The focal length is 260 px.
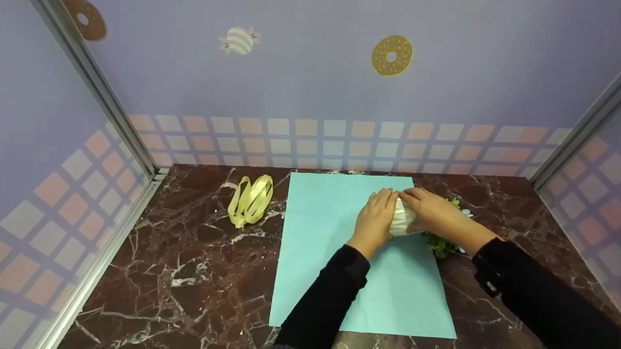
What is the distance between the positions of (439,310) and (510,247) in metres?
0.213

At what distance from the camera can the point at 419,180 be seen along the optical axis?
2.574 ft

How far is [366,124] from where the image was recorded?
70.3 cm

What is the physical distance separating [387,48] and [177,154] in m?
0.678

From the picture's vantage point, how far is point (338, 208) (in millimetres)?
707

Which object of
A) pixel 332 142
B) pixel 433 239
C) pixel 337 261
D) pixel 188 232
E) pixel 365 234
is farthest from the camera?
pixel 332 142

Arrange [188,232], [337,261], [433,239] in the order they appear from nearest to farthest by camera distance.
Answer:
[337,261] < [433,239] < [188,232]

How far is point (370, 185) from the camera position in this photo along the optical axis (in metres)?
0.772

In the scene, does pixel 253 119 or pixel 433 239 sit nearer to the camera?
pixel 433 239

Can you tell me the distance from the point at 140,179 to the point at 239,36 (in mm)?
562

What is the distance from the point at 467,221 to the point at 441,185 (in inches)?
13.11

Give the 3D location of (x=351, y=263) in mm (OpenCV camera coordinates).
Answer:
(73, 158, 454)

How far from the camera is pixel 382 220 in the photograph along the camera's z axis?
1.755 ft

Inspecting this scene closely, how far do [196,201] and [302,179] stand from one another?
310 mm

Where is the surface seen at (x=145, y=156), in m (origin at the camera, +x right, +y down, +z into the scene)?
(-0.511, -0.056, 0.808)

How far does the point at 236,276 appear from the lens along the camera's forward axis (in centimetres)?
57.8

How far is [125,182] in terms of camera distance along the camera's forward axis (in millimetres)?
764

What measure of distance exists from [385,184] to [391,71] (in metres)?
0.323

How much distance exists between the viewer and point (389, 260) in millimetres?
600

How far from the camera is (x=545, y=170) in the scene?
2.452 feet

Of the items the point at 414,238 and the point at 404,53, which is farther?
the point at 414,238

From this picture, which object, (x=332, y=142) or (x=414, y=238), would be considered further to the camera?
(x=332, y=142)

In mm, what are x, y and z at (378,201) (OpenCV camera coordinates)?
(150, 60, 567)
